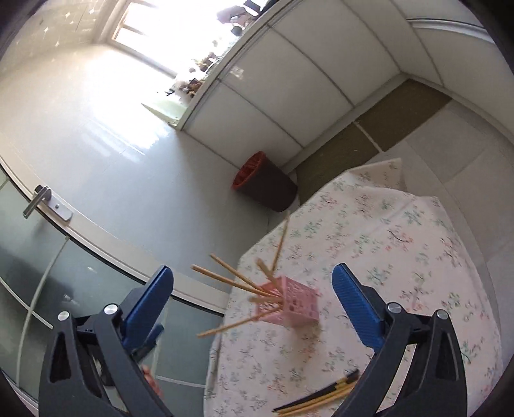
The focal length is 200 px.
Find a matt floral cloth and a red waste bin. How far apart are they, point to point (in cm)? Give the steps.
Matt floral cloth: at (398, 241), depth ≈ 27.2 cm
Red waste bin: at (259, 178), depth ≈ 99.4 cm
Difference in the image plane ≈ 31.0 cm
Depth difference = 99.4 − 27.2 = 72.2 cm
Total distance = √(difference in the image plane² + depth difference²) = √(31.0² + 72.2²) = 78.6 cm
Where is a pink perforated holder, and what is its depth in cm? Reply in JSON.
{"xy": [298, 311], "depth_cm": 30.1}
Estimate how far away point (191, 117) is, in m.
1.040
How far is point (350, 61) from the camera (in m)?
0.701
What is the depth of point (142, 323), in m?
0.068
